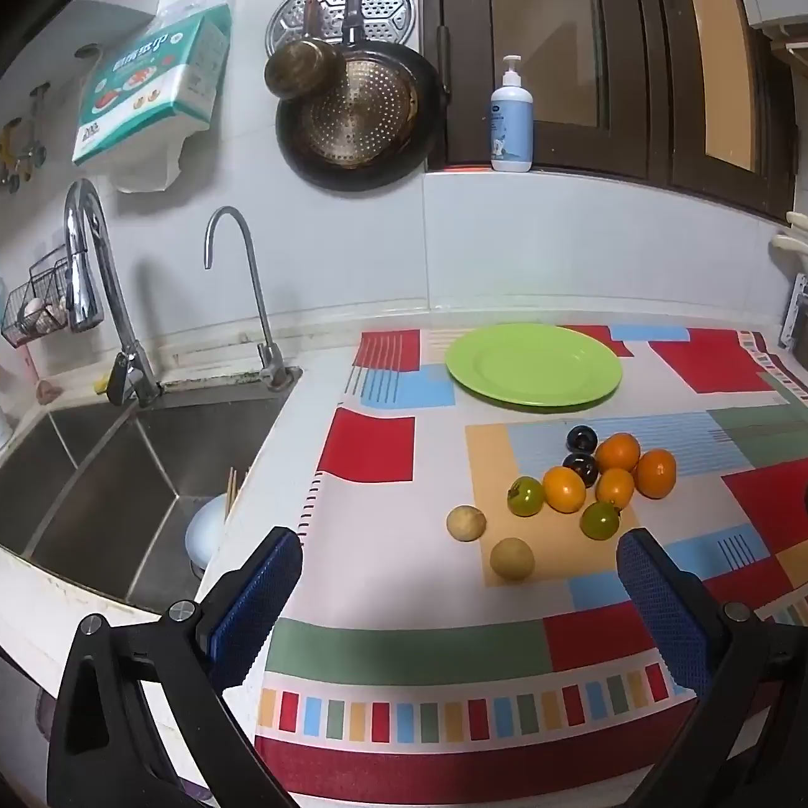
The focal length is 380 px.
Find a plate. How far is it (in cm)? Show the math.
Pixel: (517, 363)
Opposite edges: (445, 360), (621, 369)
Span in pixels = √((621 - 445)² + (369 - 360)²) = 176 px
Real span ≈ 21.6 cm
Distance = focal length · real span / span in pixels = 380 · 21.6 / 176 = 46.6 cm
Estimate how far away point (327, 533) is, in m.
0.27
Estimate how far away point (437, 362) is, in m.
0.49
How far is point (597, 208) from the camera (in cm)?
46.3
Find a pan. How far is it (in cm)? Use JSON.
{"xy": [358, 135], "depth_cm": 35.8}
